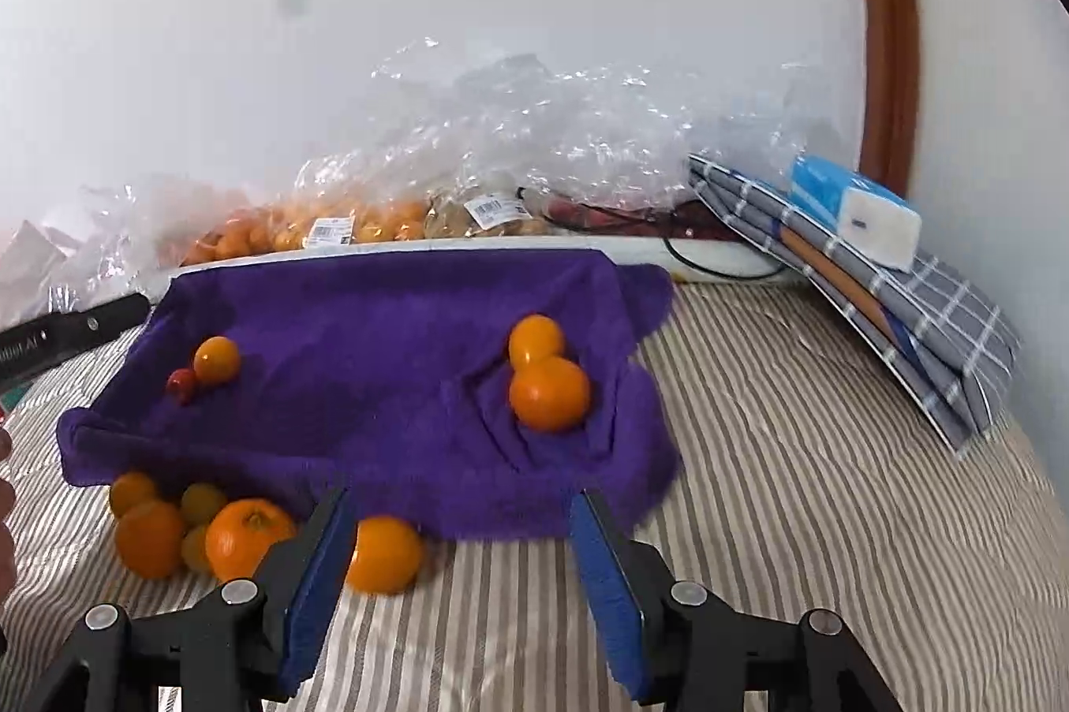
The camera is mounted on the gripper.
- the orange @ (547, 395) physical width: 0.039 m
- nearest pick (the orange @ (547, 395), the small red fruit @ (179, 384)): the orange
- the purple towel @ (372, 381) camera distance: 0.296 m
